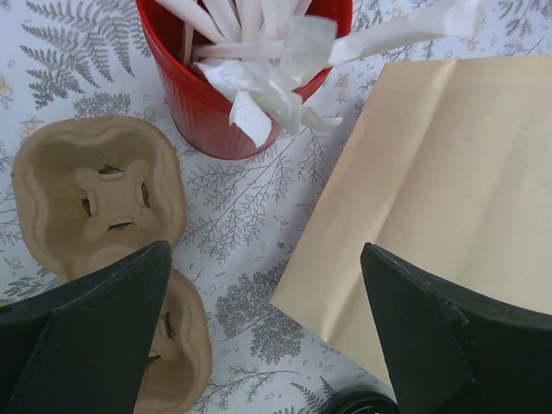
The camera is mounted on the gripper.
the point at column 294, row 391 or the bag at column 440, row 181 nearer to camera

the bag at column 440, row 181

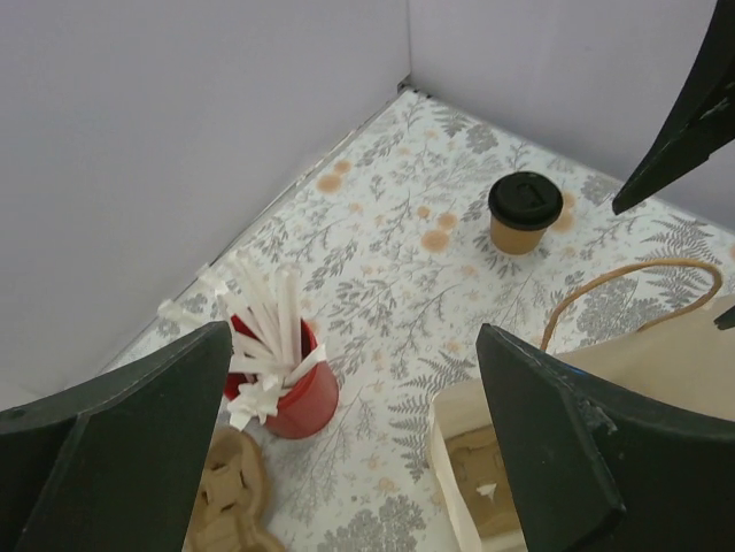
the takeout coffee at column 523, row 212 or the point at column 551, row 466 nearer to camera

the point at column 551, row 466

